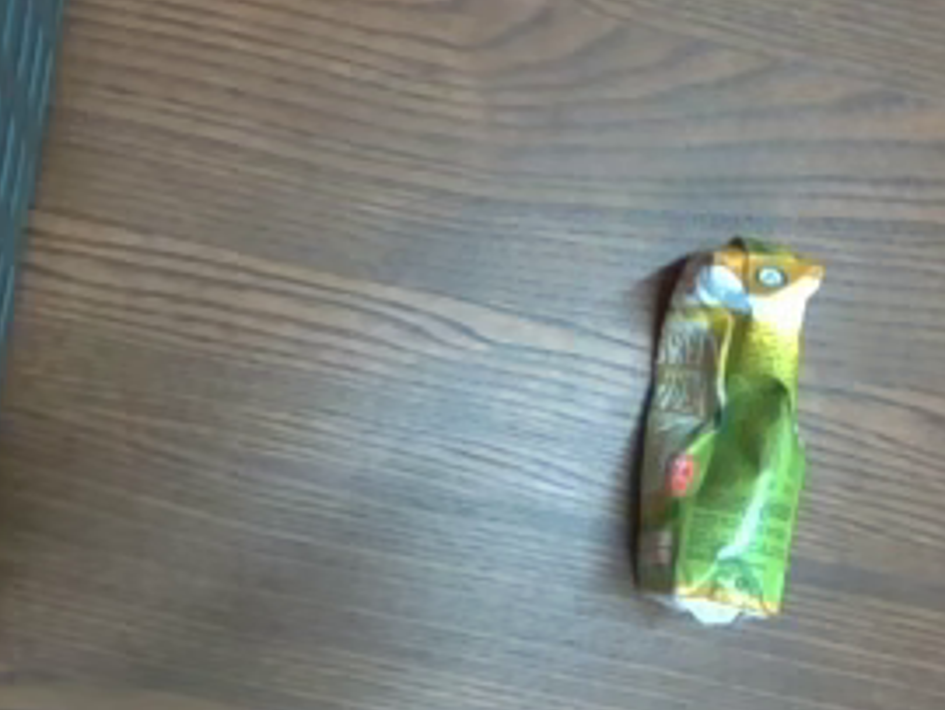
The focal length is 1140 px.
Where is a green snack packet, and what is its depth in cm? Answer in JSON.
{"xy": [722, 449], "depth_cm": 39.3}
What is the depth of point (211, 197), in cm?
42.4
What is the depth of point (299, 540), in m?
0.42
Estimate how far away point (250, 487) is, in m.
0.42
